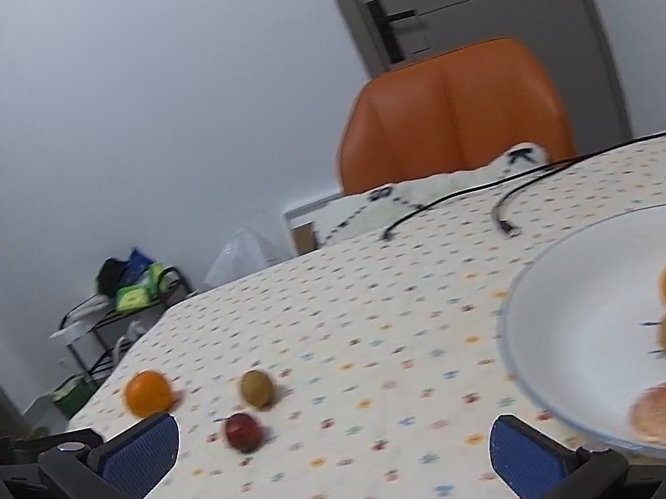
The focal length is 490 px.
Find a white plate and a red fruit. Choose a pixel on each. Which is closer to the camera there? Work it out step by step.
White plate: pixel (581, 315), depth ≈ 25.6 cm
Red fruit: pixel (243, 430), depth ≈ 29.2 cm
Depths: 25.6 < 29.2
Answer: white plate
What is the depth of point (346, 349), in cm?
36.0
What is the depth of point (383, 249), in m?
0.506
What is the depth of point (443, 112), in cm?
89.6
